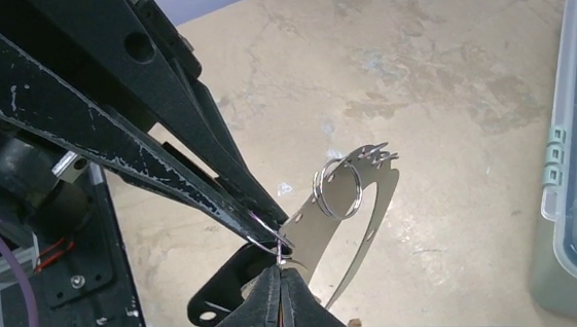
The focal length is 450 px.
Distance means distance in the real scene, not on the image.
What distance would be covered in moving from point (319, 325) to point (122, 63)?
9.5cm

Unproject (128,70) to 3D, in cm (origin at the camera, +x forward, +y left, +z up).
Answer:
(13.4, 4.8, 2.8)

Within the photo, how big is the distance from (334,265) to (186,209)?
0.569 feet

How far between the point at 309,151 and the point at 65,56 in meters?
0.39

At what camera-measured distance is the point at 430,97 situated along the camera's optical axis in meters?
0.53

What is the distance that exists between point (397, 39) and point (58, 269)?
0.49 meters

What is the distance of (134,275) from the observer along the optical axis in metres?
0.45

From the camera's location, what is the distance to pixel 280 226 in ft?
0.53

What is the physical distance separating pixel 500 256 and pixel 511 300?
4.2 centimetres

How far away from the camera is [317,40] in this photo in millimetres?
613

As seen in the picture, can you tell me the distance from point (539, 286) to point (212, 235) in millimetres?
304

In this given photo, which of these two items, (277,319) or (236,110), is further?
(236,110)

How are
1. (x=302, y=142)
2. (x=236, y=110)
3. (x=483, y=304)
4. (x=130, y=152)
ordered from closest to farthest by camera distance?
(x=130, y=152), (x=483, y=304), (x=302, y=142), (x=236, y=110)

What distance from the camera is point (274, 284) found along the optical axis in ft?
0.38

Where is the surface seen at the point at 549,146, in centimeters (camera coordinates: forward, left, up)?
(34.6, -20.3, 1.3)

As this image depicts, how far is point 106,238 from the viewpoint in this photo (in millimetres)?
470

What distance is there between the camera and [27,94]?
0.405ft

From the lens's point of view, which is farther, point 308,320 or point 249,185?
point 249,185

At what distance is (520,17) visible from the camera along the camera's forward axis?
58.9cm

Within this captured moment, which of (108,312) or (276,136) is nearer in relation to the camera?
(108,312)

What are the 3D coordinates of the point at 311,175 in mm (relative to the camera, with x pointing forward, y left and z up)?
(491, -25, -13)

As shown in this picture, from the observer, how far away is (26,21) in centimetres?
12.4

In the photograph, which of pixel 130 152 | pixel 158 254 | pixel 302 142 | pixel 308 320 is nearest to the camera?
pixel 308 320
